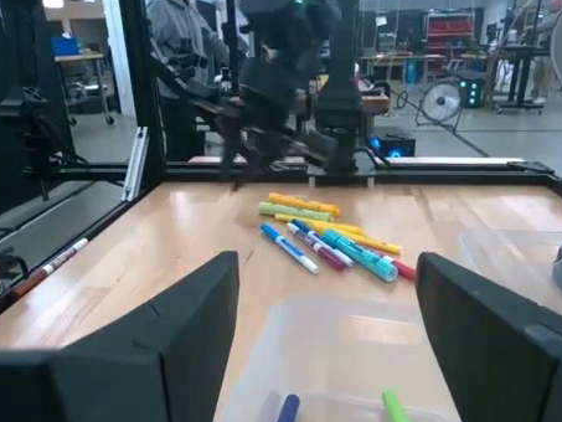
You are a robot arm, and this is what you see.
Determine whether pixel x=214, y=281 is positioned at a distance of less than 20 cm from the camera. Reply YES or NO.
YES.
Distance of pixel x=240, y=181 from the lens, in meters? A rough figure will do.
It's 0.80 m away.
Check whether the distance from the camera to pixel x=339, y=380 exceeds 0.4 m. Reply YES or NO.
NO.
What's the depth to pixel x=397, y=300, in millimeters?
The depth is 416 mm.
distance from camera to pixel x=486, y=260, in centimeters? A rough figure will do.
49 cm.
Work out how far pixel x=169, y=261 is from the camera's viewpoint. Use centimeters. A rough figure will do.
Pixel x=169, y=261 sits about 50 cm away.
